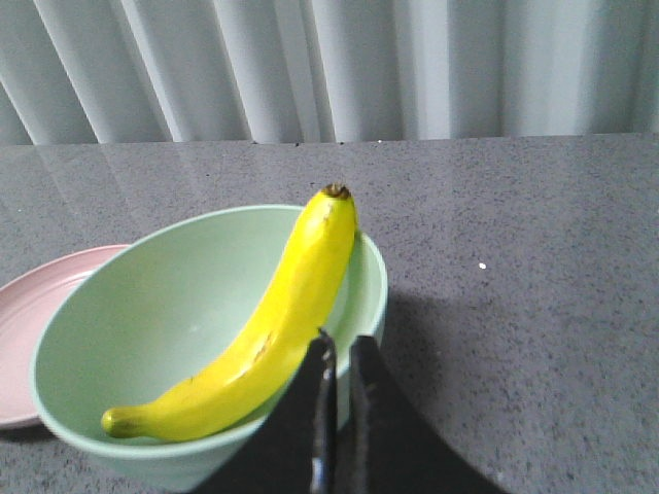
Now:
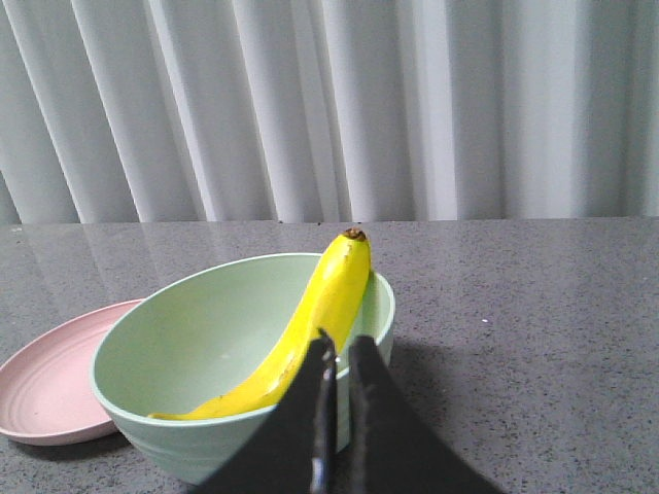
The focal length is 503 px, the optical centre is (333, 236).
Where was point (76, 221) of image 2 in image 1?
[28, 142]
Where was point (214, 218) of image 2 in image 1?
[180, 138]
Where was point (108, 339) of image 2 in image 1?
[54, 324]
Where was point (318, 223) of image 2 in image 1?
[296, 144]
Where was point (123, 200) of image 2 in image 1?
[76, 119]
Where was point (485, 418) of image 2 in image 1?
[485, 387]
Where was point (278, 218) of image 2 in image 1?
[252, 138]
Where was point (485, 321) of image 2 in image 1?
[483, 267]
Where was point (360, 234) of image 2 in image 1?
[343, 190]
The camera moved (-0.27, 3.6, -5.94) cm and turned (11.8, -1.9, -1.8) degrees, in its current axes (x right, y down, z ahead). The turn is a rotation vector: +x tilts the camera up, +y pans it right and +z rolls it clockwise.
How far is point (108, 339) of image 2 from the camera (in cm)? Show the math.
In image 1: (54, 324)
Lens distortion: small
With the camera's turn undone = (54, 324) rotated by (-11.8, 1.9, 1.8) degrees = (56, 424)
Shift in y = 424 - 339 = 85 px
Pixels from centre = 424 - 236 = 188 px
Depth = (focal length * move down - pixels from centre * move ahead) / shift = (503 * 3.6 - 188 * (-5.94)) / 85 = (1810.8 - (-1116.72)) / 85 = 2927.52 / 85 = 34.4 cm
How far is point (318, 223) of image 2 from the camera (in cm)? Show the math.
In image 1: (296, 144)
Lens distortion: small
With the camera's turn undone = (296, 144) rotated by (-11.8, 1.9, 1.8) degrees = (314, 248)
Shift in y = 248 - 223 = 25 px
Pixels from centre = 248 - 236 = 12 px
Depth = (focal length * move down - pixels from centre * move ahead) / shift = (503 * 3.6 - 12 * (-5.94)) / 25 = (1810.8 - (-71.28)) / 25 = 1882.08 / 25 = 75.3 cm
